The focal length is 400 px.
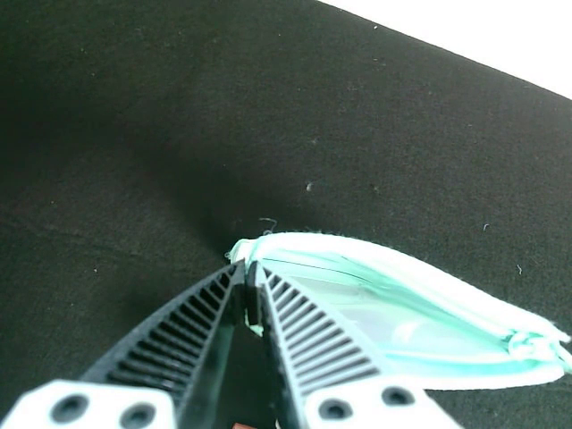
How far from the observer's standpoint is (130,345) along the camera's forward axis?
0.296 feet

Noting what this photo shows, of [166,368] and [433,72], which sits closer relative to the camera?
[166,368]

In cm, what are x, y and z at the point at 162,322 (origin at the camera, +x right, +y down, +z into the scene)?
(-3.0, 2.7, 10.1)

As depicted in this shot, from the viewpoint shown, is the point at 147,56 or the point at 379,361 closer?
the point at 379,361

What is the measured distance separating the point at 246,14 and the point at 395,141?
130 millimetres

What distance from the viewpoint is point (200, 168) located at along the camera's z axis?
0.25m

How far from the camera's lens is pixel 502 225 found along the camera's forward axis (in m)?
0.27

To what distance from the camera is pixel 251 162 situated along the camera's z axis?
259 millimetres

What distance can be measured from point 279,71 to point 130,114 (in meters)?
0.10

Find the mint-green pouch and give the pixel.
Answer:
(393, 313)

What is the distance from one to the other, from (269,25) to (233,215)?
13.0 centimetres

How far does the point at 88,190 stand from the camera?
0.780ft

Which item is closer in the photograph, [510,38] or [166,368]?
[166,368]

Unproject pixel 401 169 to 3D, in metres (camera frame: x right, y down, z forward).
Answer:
(0.077, -0.029, 0.266)

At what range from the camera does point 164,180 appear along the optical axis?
0.24 meters

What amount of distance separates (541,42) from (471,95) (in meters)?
0.07

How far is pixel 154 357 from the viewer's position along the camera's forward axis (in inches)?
3.55

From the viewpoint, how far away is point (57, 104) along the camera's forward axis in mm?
243
